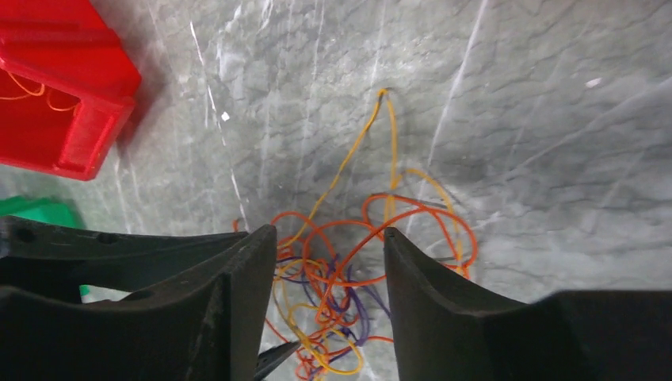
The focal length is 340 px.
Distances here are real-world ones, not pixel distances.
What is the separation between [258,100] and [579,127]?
0.168 m

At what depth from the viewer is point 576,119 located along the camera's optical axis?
0.136 meters

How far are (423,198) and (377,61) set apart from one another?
73mm

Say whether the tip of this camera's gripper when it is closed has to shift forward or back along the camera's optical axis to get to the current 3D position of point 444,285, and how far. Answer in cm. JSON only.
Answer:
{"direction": "back", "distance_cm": 6.8}

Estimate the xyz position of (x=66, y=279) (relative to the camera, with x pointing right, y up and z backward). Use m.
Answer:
(-0.133, -0.044, -0.164)

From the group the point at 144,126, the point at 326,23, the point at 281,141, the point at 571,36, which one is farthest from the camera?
the point at 144,126

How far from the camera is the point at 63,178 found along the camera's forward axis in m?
0.399

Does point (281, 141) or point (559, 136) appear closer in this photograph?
point (559, 136)

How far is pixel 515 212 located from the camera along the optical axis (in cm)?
16.1

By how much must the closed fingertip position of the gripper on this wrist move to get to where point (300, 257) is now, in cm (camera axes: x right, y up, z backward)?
(-2.4, -3.0, -9.5)

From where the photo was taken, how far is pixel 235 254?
105 mm

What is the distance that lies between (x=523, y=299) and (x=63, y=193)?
0.497m

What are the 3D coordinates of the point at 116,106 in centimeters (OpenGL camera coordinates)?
(-15.3, 5.5, -23.0)

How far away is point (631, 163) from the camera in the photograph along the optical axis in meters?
0.132

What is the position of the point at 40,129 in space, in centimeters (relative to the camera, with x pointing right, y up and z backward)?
(-25.3, 4.9, -28.5)

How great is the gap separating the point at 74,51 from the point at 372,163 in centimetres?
21.1

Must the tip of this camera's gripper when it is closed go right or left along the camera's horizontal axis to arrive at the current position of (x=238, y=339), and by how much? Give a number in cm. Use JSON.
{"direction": "left", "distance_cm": 2.2}

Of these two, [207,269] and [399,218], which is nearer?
[207,269]

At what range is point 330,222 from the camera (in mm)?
220

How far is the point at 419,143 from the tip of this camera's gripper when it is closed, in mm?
65

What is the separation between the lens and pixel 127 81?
9.77 inches

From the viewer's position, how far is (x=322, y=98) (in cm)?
19.0

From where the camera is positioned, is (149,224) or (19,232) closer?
(19,232)

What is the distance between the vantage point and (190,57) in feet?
0.747

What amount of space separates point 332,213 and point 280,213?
44 millimetres

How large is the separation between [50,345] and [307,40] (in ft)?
0.568

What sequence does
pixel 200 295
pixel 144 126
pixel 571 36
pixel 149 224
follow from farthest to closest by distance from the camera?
pixel 149 224 > pixel 144 126 > pixel 571 36 > pixel 200 295
